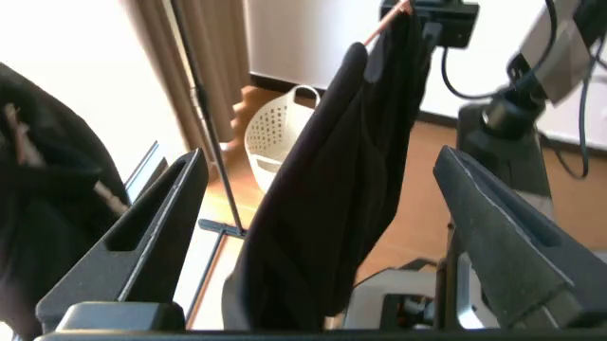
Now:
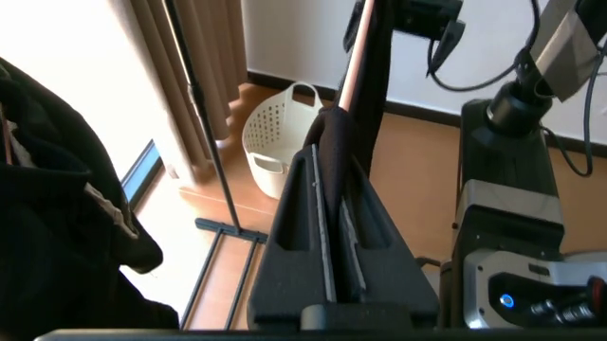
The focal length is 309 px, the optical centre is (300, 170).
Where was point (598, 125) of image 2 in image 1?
[600, 129]
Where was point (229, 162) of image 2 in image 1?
[232, 164]
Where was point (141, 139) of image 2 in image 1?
[147, 141]
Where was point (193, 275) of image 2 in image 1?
[196, 274]
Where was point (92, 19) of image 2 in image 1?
[100, 24]
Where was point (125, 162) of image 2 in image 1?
[130, 163]
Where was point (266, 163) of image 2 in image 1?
[268, 165]
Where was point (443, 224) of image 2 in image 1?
[440, 225]
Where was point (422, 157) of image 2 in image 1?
[423, 160]
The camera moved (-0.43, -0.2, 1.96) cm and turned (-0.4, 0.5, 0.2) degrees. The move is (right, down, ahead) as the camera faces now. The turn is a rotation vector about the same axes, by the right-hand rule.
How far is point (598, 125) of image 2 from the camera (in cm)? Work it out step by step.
In image 1: (600, 129)
Lens distortion: small
Corrected for the turn = (600, 129) rotated by (0.4, -0.5, -0.2) degrees = (595, 126)
Disparity in x = 595 - 598 = -3 px, too small to triangulate
Estimated depth ~ 151.7 cm
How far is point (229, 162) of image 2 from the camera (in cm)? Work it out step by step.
In image 1: (232, 164)
Lens distortion: small
Corrected for the turn = (232, 164) rotated by (0.4, -0.5, -0.2) degrees = (229, 162)
Disparity in x = 229 - 229 = 0 px, too small to triangulate
Estimated depth ~ 158.1 cm
